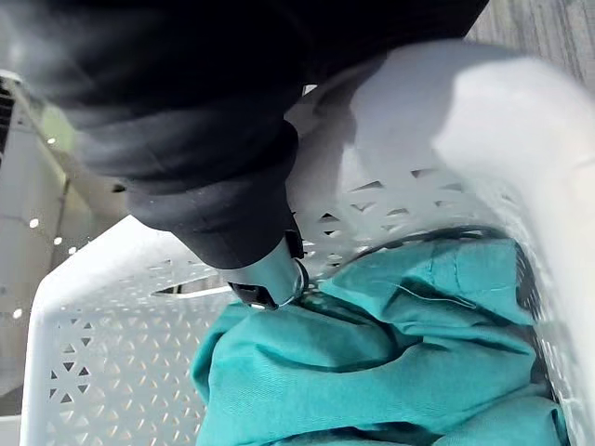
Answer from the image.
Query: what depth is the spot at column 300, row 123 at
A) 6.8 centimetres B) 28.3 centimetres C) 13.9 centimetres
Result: A
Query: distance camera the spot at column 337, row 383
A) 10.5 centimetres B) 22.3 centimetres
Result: A
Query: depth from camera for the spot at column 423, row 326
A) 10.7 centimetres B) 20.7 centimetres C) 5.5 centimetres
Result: A
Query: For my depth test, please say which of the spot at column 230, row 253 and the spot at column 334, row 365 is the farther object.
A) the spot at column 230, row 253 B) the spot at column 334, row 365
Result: B
